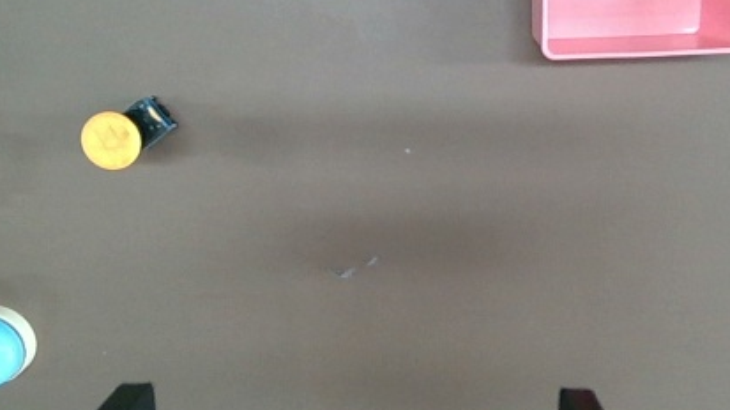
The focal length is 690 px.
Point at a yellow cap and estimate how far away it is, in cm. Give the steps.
Pixel: (112, 140)
Opposite edges: (82, 140), (140, 140)
Span in the image = 140 - 82 = 58 px
Actual span ≈ 3.7 cm
Distance = focal length × actual span / span in the image = 690 × 3.7 / 58 = 44.0 cm
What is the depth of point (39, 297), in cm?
55.4
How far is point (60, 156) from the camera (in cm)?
52.9
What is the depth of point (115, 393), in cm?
13.9
